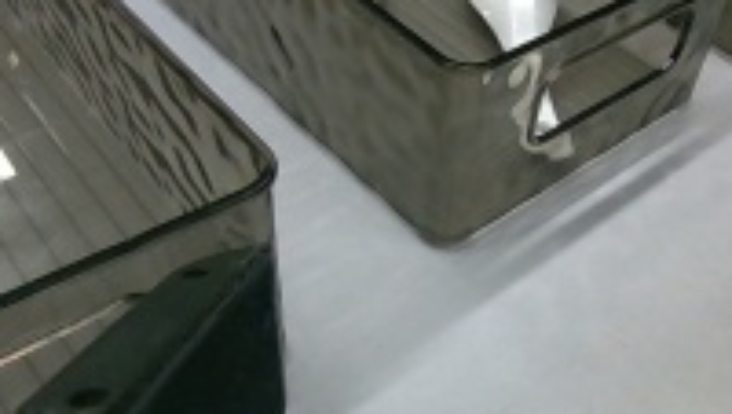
(1) I need to know if the point at <452, 181> is closer than 40 centimetres to the camera.
Solution: yes
(2) Say the depth of the point at <78, 53>. Reply in plain English.
Solution: Somewhere near 29.4 centimetres.
(3) Does the point at <64, 393> or the point at <572, 368> sit farther from the camera? Reply in plain English.
Solution: Farther: the point at <572, 368>
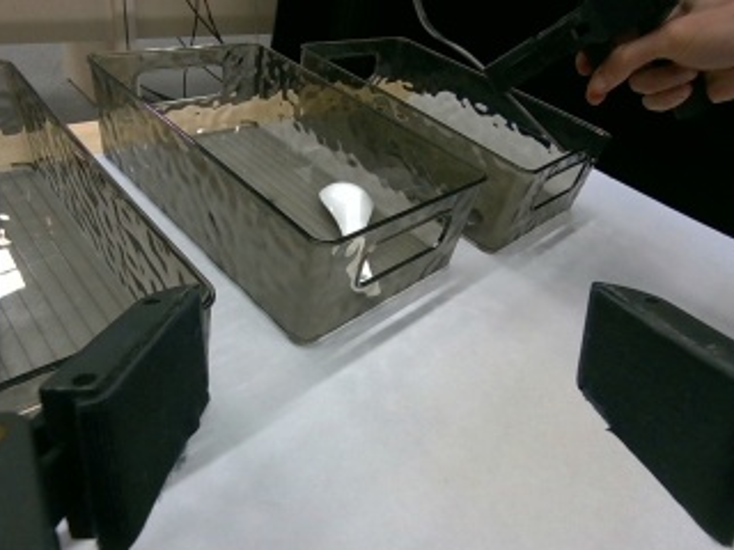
(4) I need to know if the point at <531, 292> is closer than 16 centimetres to the camera.
Solution: no
(5) Say the depth of the point at <278, 379>. Reply in plain English.
Solution: Somewhere near 26.7 centimetres.
(6) Does the point at <260, 397> or the point at <209, 250> sit farther from the camera? Reply in plain English.
Solution: Farther: the point at <209, 250>
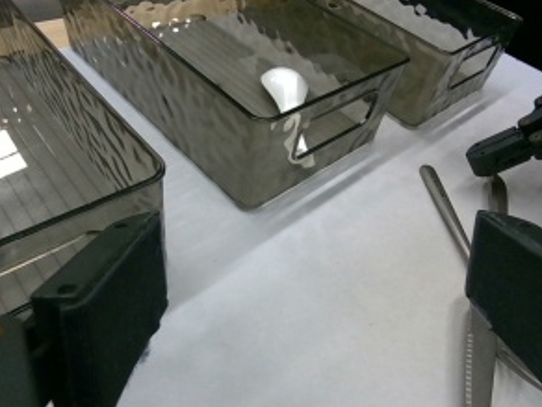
(7) I need to know if the point at <351, 272> is closer than 40 centimetres to the camera.
Solution: yes
(8) Say the depth of the point at <320, 132>. Reply in plain English.
Solution: Somewhere near 29.1 centimetres.
(9) Does the point at <453, 73> or the point at <260, 170> sit farther from the camera? Reply in plain English.
Solution: Farther: the point at <453, 73>
